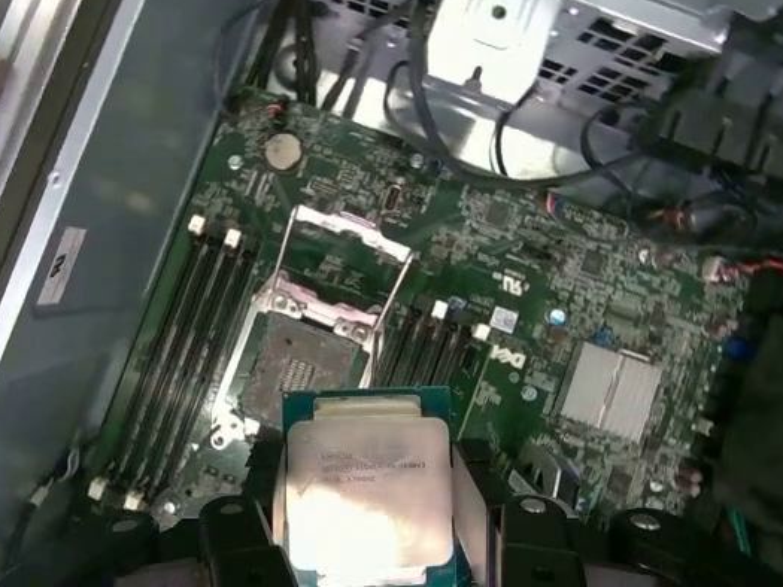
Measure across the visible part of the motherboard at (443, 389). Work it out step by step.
True size ≈ 30.7 cm
Endpoints: (157, 284), (691, 480)
Apparent size = √((691 − 157)² + (480 − 284)²) = 569 px
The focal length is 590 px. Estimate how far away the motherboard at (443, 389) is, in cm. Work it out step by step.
Depth = focal length × true size / apparent size = 590 × 30.7 / 569 = 31.8 cm
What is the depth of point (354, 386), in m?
0.318
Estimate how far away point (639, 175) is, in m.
0.319
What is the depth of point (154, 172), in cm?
27.4
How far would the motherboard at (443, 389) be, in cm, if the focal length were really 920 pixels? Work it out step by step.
Depth = focal length × true size / apparent size = 920 × 30.7 / 569 = 49.6 cm
